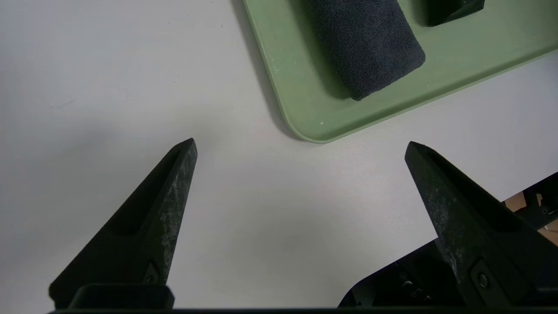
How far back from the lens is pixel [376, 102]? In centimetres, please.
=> 26.5 centimetres.
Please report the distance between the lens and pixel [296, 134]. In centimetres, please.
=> 23.9 centimetres.
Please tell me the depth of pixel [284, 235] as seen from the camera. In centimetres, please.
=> 24.9 centimetres.
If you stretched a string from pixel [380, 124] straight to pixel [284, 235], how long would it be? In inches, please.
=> 5.5 inches.
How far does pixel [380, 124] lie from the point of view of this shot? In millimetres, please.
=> 271 millimetres.
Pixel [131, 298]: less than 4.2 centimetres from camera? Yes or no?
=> No.
